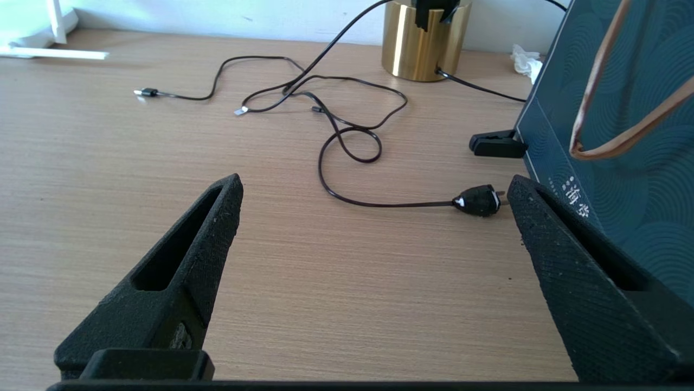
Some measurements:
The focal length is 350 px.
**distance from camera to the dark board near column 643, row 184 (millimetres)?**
roughly 247 millimetres

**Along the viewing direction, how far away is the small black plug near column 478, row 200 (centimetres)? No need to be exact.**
roughly 35 centimetres

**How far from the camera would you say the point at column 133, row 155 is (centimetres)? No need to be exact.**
roughly 41 centimetres

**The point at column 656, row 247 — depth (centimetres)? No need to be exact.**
roughly 23 centimetres

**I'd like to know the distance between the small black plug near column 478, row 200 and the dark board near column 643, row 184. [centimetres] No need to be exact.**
roughly 13 centimetres

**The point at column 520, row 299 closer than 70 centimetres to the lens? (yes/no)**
yes

